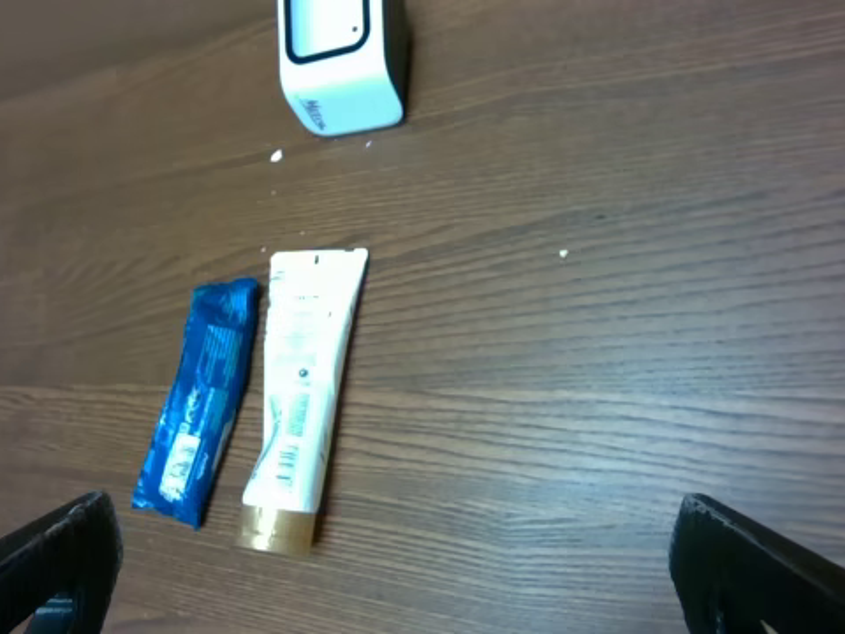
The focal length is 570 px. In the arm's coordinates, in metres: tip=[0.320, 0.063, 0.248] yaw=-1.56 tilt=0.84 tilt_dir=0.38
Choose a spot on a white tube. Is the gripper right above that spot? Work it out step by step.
White tube: at (314, 275)
Where the gripper would land: (566, 517)
Gap right in the image ≈ -0.165 m
Gap up in the image ≈ 0.169 m
Image right, in the arm's axes = (cos(yaw), sin(yaw)) = (cos(-1.56), sin(-1.56)) = (0.011, -1.000)
Image up, in the arm's axes = (-sin(yaw), cos(yaw)) = (1.000, 0.011)
Move = gap right · image right + gap up · image up = -0.165 · (0.011, -1.000) + 0.169 · (1.000, 0.011) = (0.167, 0.167) m
Target = tip + move = (0.320, 0.063) + (0.167, 0.167) = (0.487, 0.230) m
Length of the move = √(0.167² + 0.167²) = 0.236 m
Lined up (within 0.02 m)? 0.236 ≥ 0.02, so no
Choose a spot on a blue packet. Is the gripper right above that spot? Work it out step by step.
Blue packet: at (205, 398)
Where the gripper would land: (566, 517)
Gap right in the image ≈ -0.240 m
Gap up in the image ≈ 0.079 m
Image right, in the arm's axes = (cos(yaw), sin(yaw)) = (cos(-1.56), sin(-1.56)) = (0.011, -1.000)
Image up, in the arm's axes = (-sin(yaw), cos(yaw)) = (1.000, 0.011)
Move = gap right · image right + gap up · image up = -0.240 · (0.011, -1.000) + 0.079 · (1.000, 0.011) = (0.076, 0.241) m
Target = tip + move = (0.320, 0.063) + (0.076, 0.241) = (0.396, 0.304) m
Length of the move = √(0.076² + 0.241²) = 0.253 m
Lined up (within 0.02 m)? 0.253 ≥ 0.02, so no
